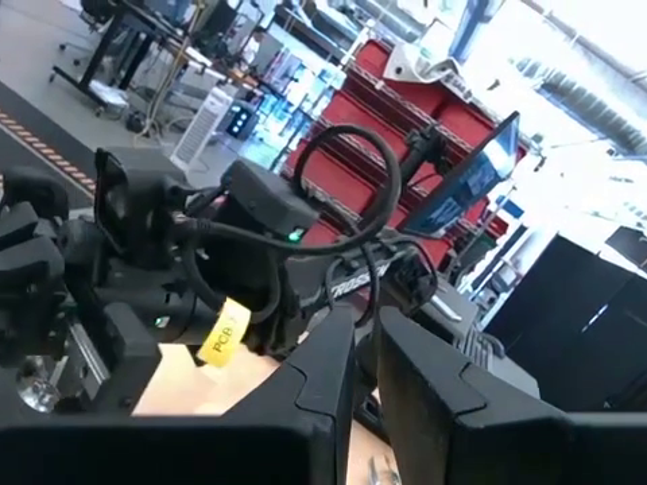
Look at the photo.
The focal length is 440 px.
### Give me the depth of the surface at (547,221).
About 4.88 meters.

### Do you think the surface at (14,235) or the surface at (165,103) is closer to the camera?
The nearer one is the surface at (14,235).

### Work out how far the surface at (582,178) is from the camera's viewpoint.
The surface at (582,178) sits about 4.70 meters away.

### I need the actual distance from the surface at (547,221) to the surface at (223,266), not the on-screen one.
Approximately 5.28 meters.

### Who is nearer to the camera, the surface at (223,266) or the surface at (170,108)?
That would be the surface at (223,266).

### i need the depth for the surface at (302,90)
4.41 meters, roughly.

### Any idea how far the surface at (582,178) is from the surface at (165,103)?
Straight line: 4.50 meters.

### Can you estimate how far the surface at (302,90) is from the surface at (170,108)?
1.40 meters or so.

